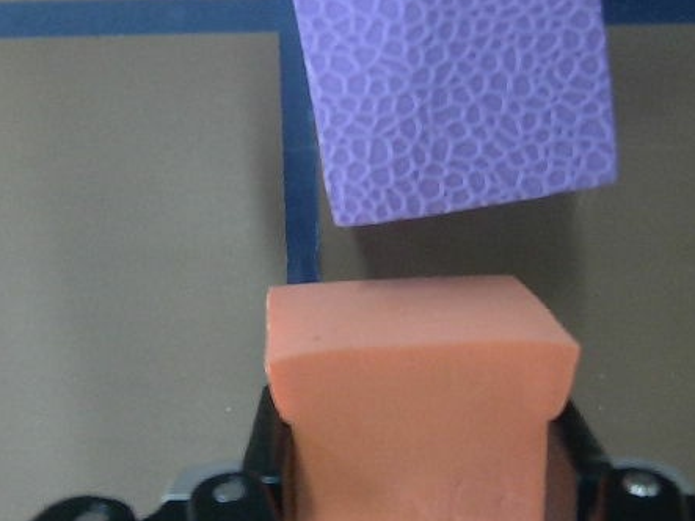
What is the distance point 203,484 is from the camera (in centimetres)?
11.2

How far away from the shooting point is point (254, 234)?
8.61 inches

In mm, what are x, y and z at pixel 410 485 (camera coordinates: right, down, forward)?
(12, 42, 139)

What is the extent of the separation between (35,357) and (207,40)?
11.1 cm

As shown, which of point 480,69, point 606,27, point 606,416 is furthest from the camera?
point 606,416

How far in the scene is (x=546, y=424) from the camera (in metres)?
0.138

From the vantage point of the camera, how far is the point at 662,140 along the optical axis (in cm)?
20.8

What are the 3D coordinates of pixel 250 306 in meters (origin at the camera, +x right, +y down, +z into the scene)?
(-0.030, 0.014, 0.224)

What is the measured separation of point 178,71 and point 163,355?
8.6cm

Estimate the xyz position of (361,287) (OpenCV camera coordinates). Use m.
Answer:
(0.003, 0.007, 0.175)

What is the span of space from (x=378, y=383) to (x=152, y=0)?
0.430 feet

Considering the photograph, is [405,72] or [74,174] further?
[74,174]

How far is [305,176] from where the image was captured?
21.4 centimetres

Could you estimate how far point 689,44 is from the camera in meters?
0.201

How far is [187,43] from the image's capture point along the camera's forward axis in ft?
0.676

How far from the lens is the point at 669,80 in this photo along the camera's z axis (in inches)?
8.02

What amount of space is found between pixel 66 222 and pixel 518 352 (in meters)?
0.145

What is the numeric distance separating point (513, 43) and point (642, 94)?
8.4 centimetres

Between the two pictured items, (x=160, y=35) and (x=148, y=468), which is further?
(x=148, y=468)

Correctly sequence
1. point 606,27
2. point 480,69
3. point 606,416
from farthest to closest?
point 606,416 > point 606,27 > point 480,69

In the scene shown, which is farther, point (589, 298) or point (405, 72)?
point (589, 298)

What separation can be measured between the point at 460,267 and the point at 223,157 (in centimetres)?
7.7

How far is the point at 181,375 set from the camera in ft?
0.755
